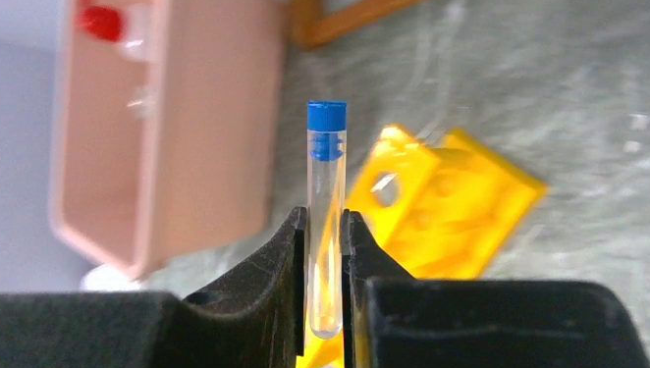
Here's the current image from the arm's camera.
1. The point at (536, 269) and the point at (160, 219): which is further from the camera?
The point at (160, 219)
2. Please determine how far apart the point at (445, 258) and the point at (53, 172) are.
75.2 centimetres
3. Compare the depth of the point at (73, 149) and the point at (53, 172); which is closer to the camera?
The point at (73, 149)
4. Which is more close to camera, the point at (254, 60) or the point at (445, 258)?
The point at (445, 258)
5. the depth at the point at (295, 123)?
43.1 centimetres
